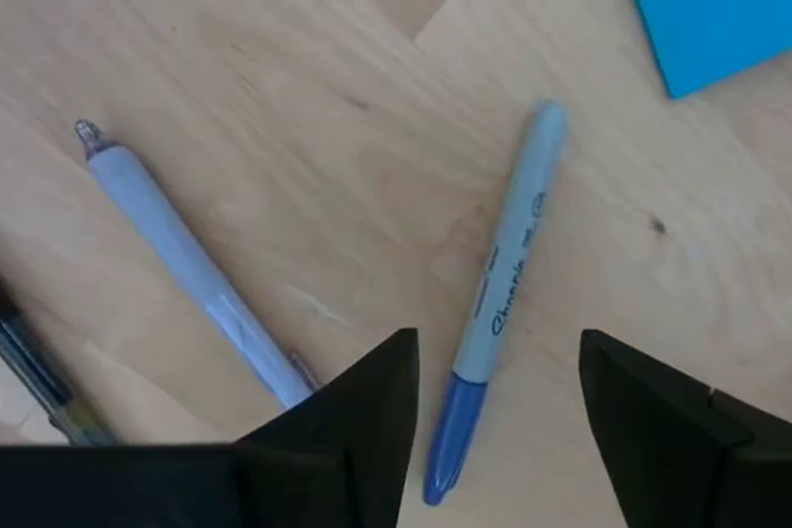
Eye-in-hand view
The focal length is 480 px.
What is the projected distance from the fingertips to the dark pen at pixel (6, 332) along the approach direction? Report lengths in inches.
~1.4 in.
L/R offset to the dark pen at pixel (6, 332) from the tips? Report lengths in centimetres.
15.0 cm left.
